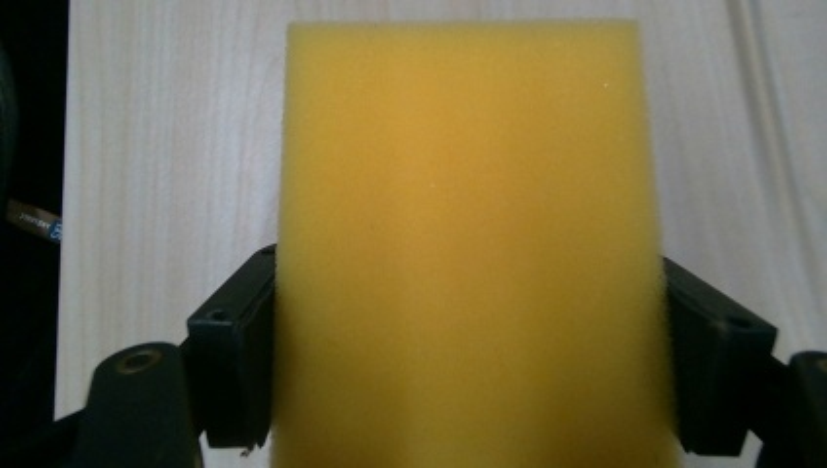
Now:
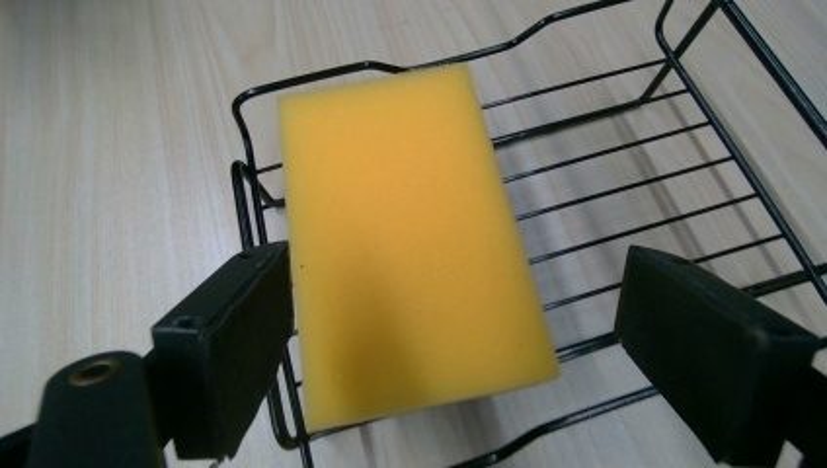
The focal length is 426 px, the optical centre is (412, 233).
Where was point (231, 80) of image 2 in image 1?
out of view
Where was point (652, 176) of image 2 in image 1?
out of view
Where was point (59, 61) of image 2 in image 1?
out of view
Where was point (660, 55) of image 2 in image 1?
out of view
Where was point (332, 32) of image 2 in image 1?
out of view
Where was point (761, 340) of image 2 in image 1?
on the gripper
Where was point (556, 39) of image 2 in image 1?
out of view
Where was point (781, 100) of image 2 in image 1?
out of view
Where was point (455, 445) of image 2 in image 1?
out of view
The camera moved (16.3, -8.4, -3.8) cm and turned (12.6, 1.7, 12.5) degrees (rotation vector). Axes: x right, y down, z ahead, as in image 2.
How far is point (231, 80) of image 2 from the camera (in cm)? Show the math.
Match in image 1: out of view, so can't triangulate
Depth: about 23.9 cm
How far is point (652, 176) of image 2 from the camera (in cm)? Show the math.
Match in image 1: out of view, so can't triangulate
Depth: about 20.8 cm
